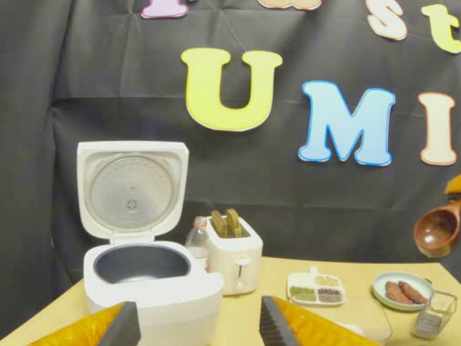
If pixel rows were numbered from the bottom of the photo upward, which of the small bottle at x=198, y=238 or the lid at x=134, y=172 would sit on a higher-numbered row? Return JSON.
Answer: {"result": "the lid"}
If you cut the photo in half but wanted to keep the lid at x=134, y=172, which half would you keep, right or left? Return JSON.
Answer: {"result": "left"}
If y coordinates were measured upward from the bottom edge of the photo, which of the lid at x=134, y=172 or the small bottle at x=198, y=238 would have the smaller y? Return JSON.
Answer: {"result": "the small bottle"}
